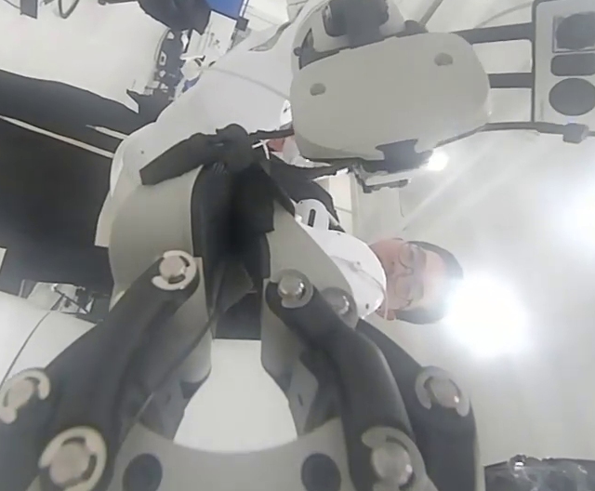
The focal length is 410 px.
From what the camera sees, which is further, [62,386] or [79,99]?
[79,99]

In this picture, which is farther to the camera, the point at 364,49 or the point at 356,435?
the point at 364,49

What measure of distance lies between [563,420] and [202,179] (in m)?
4.919

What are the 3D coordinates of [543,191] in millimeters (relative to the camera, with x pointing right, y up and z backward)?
(2337, 603, -4362)

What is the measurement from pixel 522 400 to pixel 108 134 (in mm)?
4705

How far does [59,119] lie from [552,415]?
4.734 meters

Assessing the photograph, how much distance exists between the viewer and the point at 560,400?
13.957 ft

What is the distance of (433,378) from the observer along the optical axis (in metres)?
0.084

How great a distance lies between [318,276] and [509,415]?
16.599ft

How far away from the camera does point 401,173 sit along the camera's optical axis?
4.90 inches

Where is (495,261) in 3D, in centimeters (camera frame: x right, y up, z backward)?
(198.8, -8.6, -468.2)

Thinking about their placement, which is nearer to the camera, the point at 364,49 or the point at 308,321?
the point at 308,321

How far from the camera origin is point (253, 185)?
0.118m

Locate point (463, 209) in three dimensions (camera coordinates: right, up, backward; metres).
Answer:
(1.825, 0.484, -4.994)

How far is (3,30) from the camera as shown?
1.608 m

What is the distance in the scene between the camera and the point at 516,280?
178.59 inches

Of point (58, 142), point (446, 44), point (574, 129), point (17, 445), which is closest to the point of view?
point (17, 445)

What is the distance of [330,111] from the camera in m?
0.129

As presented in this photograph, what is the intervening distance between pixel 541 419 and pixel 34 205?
475.5cm

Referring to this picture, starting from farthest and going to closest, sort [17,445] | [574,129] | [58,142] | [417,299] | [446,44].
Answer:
1. [417,299]
2. [58,142]
3. [574,129]
4. [446,44]
5. [17,445]

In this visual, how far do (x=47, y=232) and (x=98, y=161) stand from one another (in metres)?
0.162

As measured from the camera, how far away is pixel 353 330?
0.088 meters

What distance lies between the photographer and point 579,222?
4.135 metres
